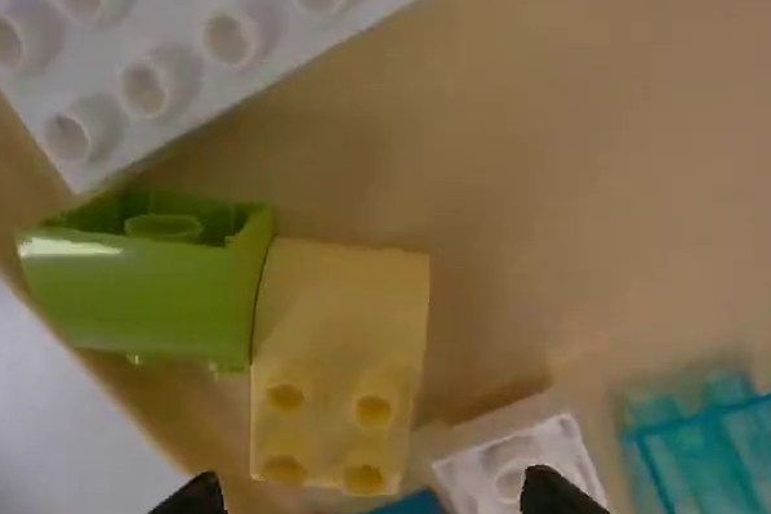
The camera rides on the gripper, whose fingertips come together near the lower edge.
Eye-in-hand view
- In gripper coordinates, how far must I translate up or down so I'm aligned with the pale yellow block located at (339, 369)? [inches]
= up: 0.9
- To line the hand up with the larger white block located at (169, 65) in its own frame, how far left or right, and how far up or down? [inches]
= left: 1.4, then up: 2.9
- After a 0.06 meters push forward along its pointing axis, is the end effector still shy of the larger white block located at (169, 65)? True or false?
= false
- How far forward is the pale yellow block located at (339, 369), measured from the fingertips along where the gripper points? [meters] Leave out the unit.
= 0.011
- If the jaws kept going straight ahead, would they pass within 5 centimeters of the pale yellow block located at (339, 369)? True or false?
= true
